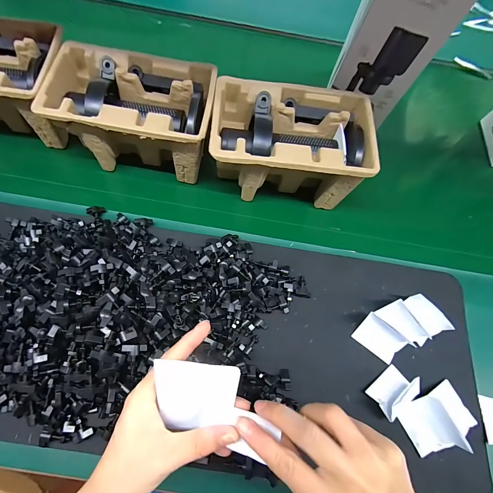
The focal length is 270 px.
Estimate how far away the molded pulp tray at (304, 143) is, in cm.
41.2
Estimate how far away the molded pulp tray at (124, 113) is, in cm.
41.3
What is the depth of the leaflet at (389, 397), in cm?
34.8
